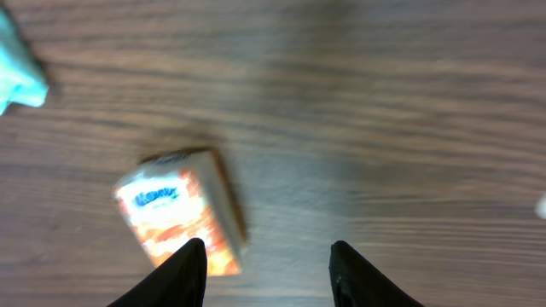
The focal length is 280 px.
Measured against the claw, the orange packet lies left.
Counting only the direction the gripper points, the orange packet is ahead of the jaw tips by 5.0 centimetres.
